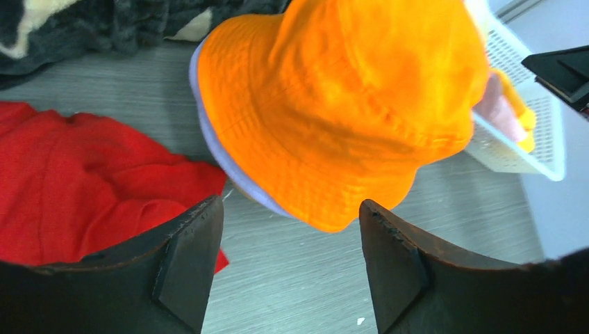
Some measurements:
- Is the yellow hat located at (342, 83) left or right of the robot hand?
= right
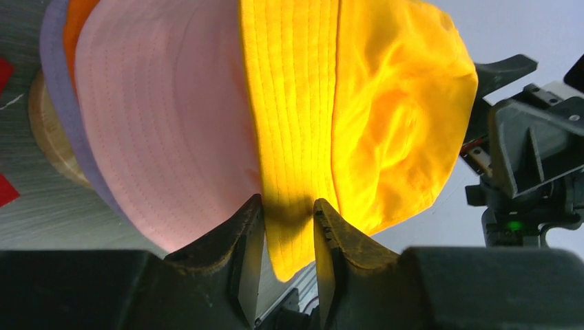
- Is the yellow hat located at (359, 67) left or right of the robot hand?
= right
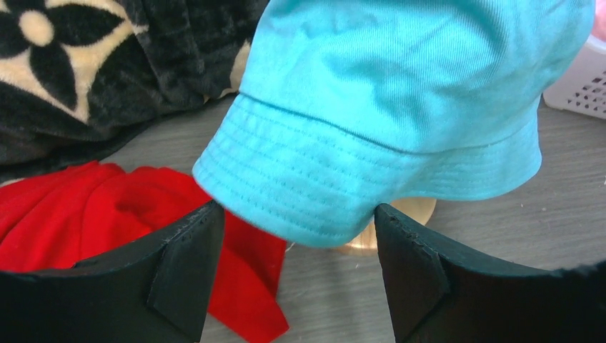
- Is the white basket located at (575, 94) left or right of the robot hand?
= right
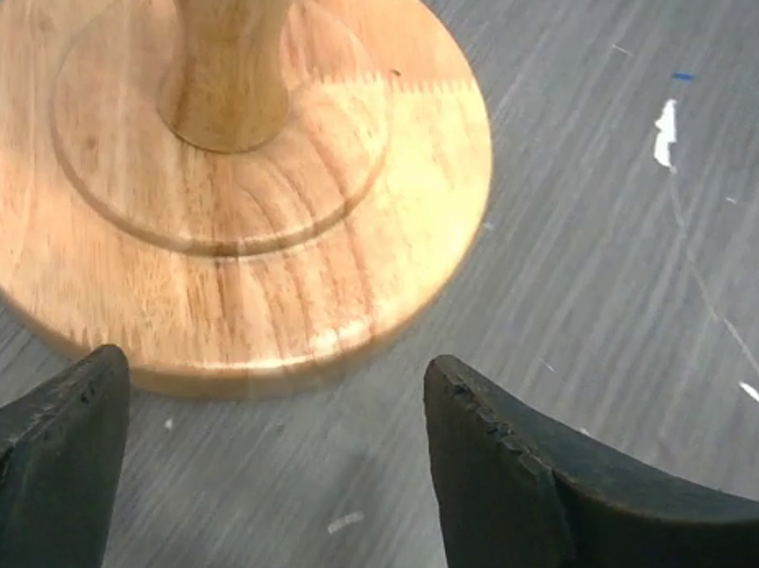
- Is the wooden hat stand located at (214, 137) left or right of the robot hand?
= left
